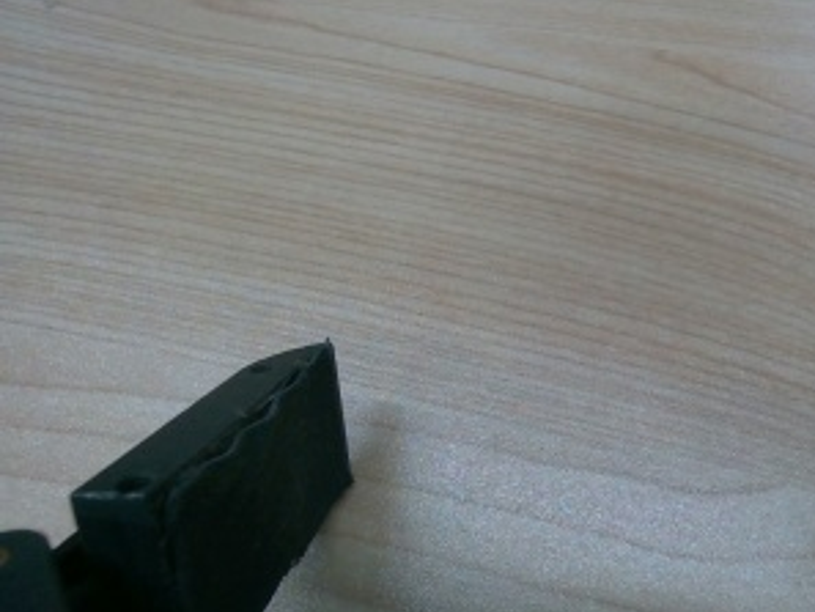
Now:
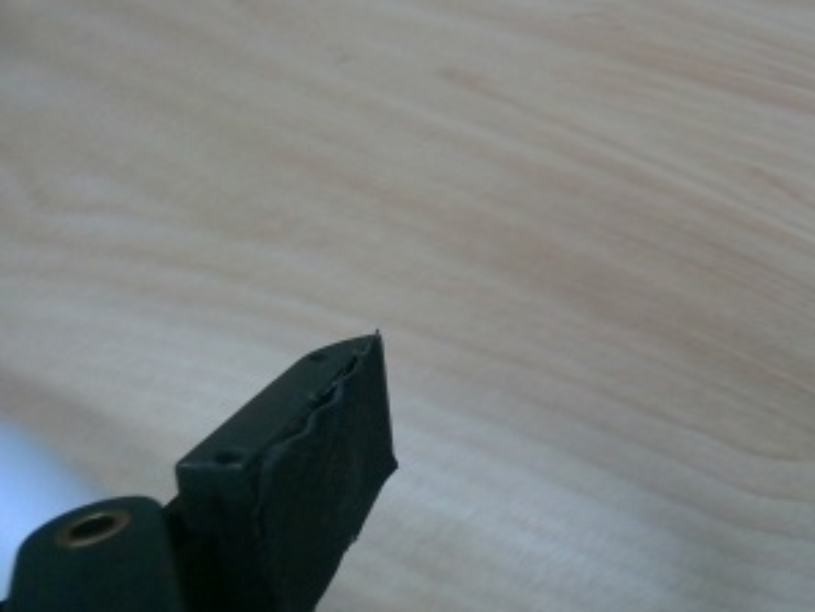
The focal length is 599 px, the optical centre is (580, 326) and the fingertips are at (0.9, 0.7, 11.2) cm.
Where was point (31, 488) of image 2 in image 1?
out of view
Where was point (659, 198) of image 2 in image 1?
[520, 120]
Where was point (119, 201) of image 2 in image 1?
out of view
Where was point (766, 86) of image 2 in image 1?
out of view
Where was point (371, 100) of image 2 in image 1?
[94, 55]
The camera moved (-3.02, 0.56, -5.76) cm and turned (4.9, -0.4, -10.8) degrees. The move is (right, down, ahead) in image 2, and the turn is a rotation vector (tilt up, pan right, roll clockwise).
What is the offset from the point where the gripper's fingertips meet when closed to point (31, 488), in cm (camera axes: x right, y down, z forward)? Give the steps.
In image 1: out of view, so can't triangulate
Depth by eye ≈ 13.0 cm
Right of the camera = (x − centre x) × depth ÷ focal length = (31 − 580) × 13.0 ÷ 599 = -11.9 cm
Down from the camera = (y − centre y) × depth ÷ focal length = (488 − 326) × 13.0 ÷ 599 = 3.5 cm
Offset = (right, down, depth) − fingertips = (-11.9, 3.5, 13.0) − (0.9, 0.7, 11.2) = (-12.8, 2.8, 1.8) cm
Between the fingers? no
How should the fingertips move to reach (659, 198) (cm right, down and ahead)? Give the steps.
In image 1: (520, 120)
Lens distortion: small
Corrected for the turn = (520, 120) rotated by (-4.9, 0.4, 10.8) degrees = (560, 169)
Shift in x = 560 − 659 = -99 px
Pixels from centre = 560 − 580 = -20 px
Depth = (focal length × move right − pixels from centre × move ahead) ÷ shift = (599 × (-3.02) − (-20) × (-5.76)) ÷ (-99) = (-1808.98 − 115.2) ÷ (-99) = -1924.18 ÷ (-99) = 19.4 cm
Right of the camera = (x − centre x) × depth ÷ focal length = (659 − 580) × 19.4 ÷ 599 = 2.6 cm
Down from the camera = (y − centre y) × depth ÷ focal length = (198 − 326) × 19.4 ÷ 599 = -4.1 cm
Offset = (right, down, depth) − fingertips = (2.6, -4.1, 19.4) − (0.9, 0.7, 11.2) = (1.7, -4.8, 8.2) cm
Between the fingers? no
